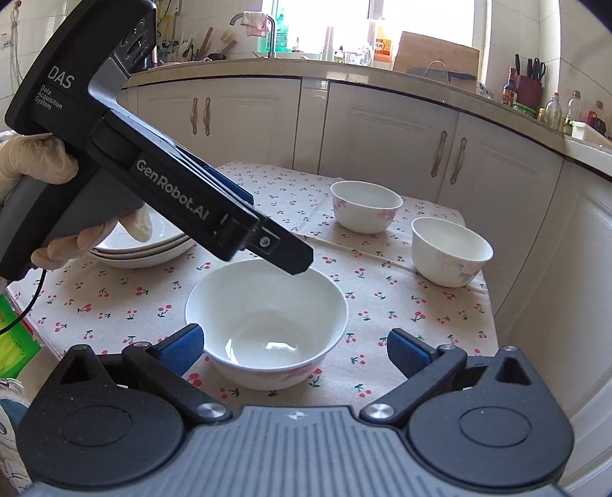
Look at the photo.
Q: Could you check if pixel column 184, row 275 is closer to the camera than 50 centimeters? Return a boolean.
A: True
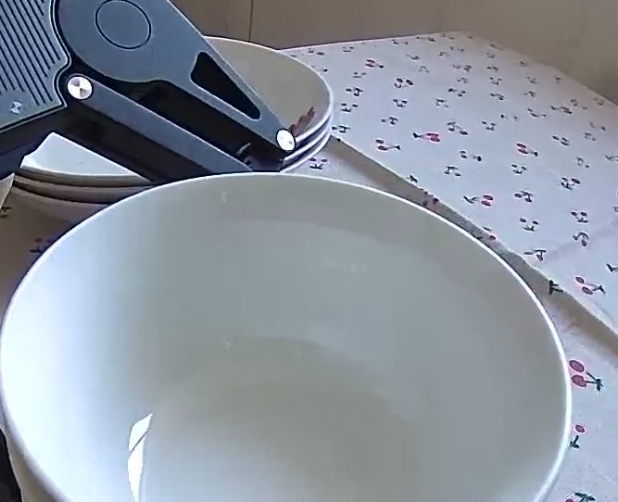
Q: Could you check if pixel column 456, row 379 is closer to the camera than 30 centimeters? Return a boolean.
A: True
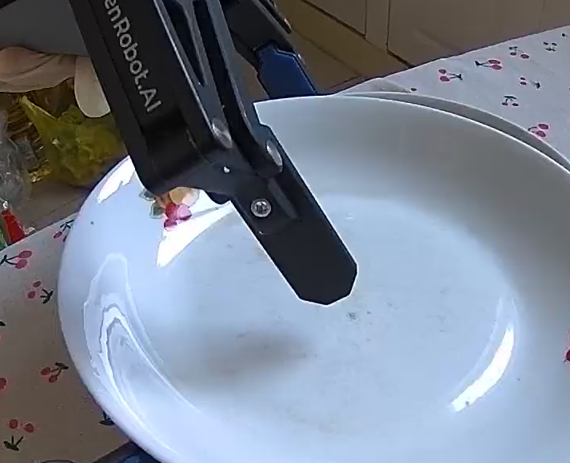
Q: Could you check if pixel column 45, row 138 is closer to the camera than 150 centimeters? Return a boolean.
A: True
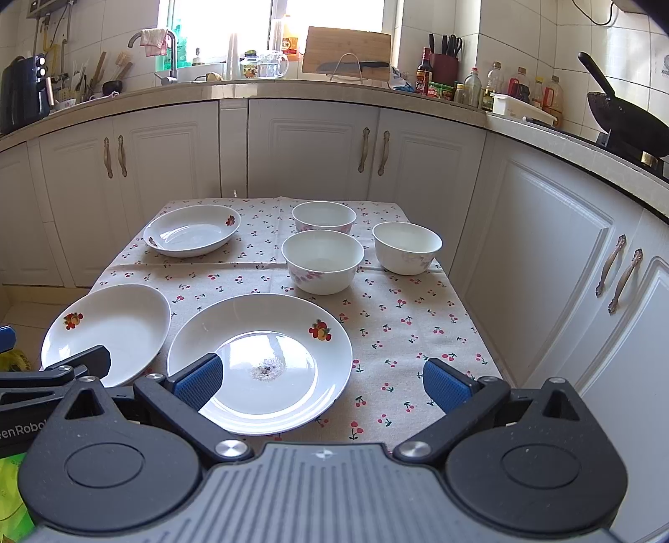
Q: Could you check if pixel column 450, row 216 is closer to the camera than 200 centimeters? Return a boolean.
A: True
